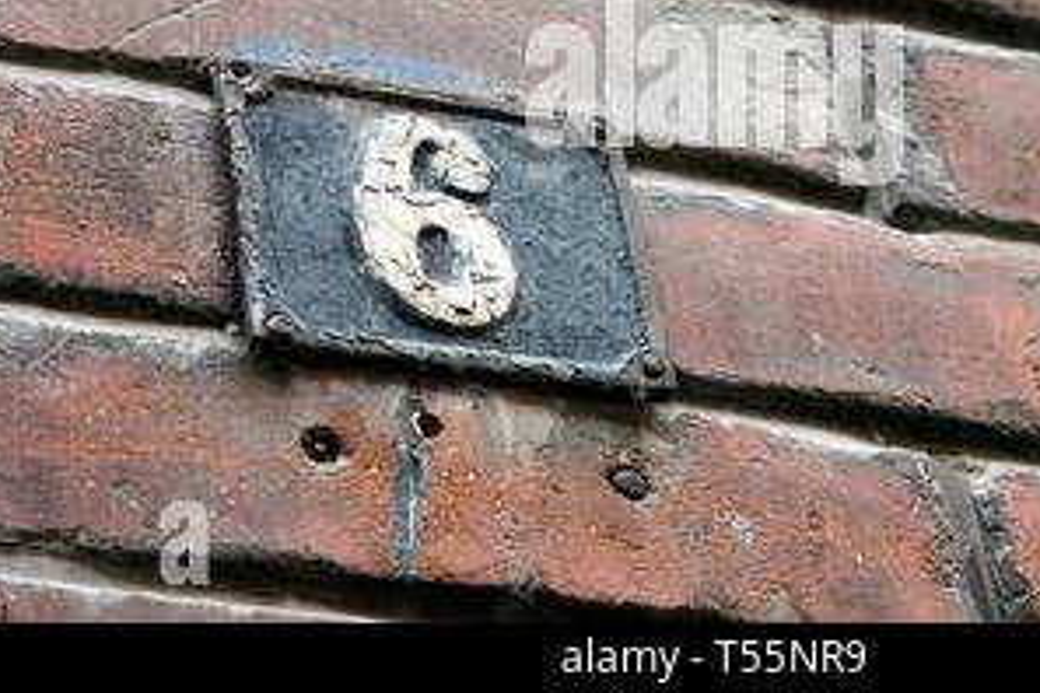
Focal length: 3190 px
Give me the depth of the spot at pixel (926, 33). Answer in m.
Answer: around 0.869 m
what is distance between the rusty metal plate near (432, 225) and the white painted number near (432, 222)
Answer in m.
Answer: around 0.001 m
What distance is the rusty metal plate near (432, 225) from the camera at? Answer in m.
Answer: around 0.771 m
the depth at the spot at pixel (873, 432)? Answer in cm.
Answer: around 80.0 cm
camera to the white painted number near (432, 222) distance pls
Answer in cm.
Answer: around 77.1 cm
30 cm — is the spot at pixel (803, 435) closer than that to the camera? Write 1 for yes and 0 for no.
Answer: 0
